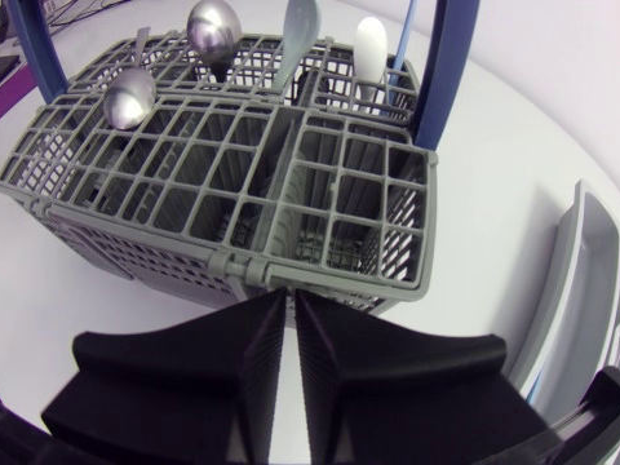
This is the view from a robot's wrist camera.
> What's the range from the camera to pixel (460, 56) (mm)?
Approximately 76 mm.
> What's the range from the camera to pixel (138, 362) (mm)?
Approximately 34 mm.
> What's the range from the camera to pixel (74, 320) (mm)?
Approximately 173 mm.
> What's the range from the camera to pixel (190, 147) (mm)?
Approximately 112 mm.
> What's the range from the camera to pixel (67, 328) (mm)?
Approximately 168 mm.
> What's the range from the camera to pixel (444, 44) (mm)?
Approximately 75 mm.
